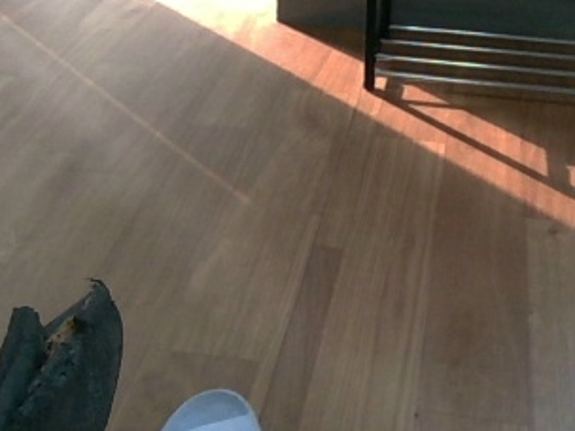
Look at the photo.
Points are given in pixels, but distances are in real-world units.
As the crow flies, the spot at pixel x=328, y=388 to the spot at pixel x=277, y=375 is five centimetres.
From the viewpoint of this photo, the spot at pixel x=331, y=86 is one hundred fourteen centimetres away.
The distance between the lens and the spot at pixel x=72, y=137 is one hundred five centimetres.
